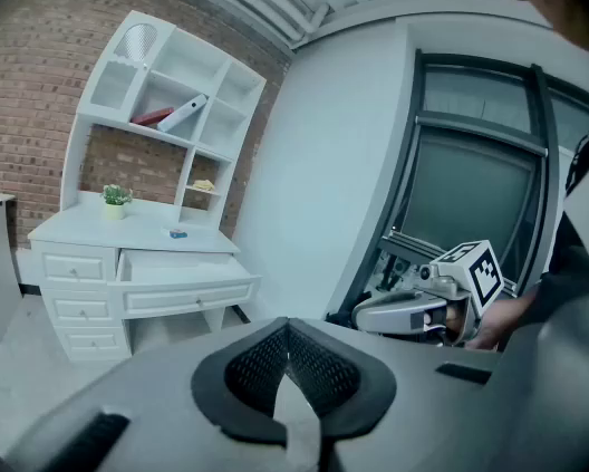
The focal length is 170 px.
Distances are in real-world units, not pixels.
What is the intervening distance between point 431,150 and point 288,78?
1.445 meters

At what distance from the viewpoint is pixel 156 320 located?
3.165 feet

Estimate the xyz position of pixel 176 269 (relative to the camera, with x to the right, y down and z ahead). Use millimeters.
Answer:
(-588, 170, 726)

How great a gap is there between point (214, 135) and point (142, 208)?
75.6 centimetres

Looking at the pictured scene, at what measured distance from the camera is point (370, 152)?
31.19 inches

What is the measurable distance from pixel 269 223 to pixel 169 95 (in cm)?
117.2

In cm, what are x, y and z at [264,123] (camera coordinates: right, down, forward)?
(-27.4, -108.4, 141.9)

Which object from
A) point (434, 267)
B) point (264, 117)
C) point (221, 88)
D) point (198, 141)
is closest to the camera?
point (434, 267)

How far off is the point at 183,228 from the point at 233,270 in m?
0.423

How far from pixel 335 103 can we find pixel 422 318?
1.270 meters

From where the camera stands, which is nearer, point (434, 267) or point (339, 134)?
point (434, 267)

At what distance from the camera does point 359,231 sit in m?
0.820

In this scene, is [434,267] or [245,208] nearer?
[434,267]

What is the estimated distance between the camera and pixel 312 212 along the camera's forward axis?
1.017 meters

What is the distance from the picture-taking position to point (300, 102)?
116.1 centimetres

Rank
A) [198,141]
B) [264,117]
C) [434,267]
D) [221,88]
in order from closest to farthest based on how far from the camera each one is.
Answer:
1. [434,267]
2. [198,141]
3. [221,88]
4. [264,117]

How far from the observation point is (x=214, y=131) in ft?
3.566

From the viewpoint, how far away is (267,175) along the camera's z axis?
4.398 feet

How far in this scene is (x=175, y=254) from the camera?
712mm

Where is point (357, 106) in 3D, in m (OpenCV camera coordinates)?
(0.389, -0.780, 0.840)

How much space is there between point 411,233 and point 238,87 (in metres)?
1.667

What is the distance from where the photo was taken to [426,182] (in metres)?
0.907

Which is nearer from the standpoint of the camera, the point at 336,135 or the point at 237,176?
the point at 336,135
